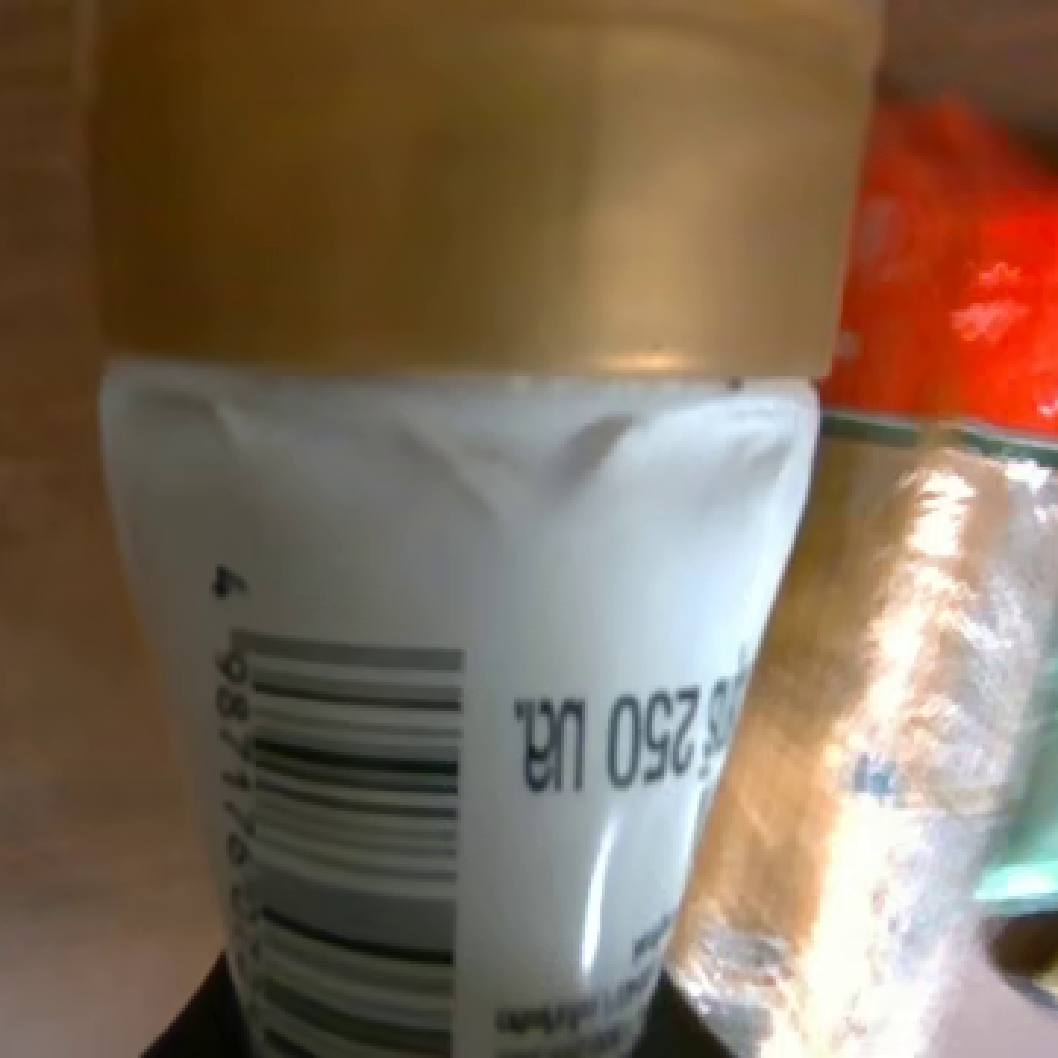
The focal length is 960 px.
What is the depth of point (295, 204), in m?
0.062
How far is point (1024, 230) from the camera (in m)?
0.183
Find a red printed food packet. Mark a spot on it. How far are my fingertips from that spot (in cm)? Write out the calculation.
Where the fingertips would meet: at (438, 869), depth: about 9.5 cm
Red printed food packet: at (1009, 263), depth: about 18.4 cm
Ahead = object depth - fingertip depth = 18.4 - 9.5 = 8.9 cm
Right of the fingertips: about 11.0 cm
Down from the fingertips: about -8.6 cm
Distance = sqrt(ahead^2 + right^2 + down^2) = sqrt(8.9^2 + 11.0^2 + (-8.6)^2) = 16.6 cm
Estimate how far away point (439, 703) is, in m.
0.059
